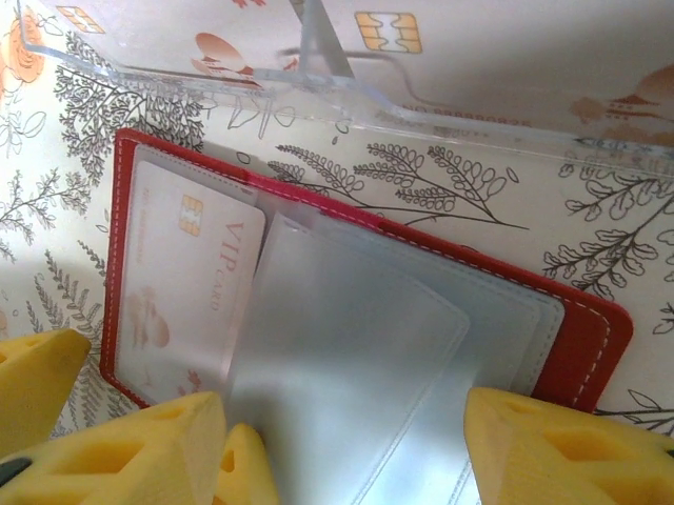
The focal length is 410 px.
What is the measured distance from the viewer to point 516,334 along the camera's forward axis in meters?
0.090

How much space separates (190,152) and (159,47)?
0.106 ft

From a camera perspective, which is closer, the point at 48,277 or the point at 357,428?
the point at 357,428

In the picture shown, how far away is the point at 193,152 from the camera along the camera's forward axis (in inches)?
5.18

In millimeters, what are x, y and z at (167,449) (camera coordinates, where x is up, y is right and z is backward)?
(-32, -28, -66)

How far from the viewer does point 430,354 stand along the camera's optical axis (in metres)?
0.099

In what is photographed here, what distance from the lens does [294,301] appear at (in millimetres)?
115

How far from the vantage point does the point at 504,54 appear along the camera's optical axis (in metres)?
0.067

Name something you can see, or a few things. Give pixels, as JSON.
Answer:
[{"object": "clear pocket leaf", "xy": [348, 347]}, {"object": "clear tray", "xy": [348, 89]}]

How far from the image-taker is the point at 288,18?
7.8cm

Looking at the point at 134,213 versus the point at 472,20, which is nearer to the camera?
the point at 472,20

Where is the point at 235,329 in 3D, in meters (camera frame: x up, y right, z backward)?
(-0.024, -0.033, -0.128)

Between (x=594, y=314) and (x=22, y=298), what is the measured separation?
248 millimetres

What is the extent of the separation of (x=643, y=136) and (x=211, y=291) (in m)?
0.117

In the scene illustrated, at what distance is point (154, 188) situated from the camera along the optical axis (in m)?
0.137

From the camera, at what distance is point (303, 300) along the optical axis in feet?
0.372

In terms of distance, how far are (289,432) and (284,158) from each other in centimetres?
8.1
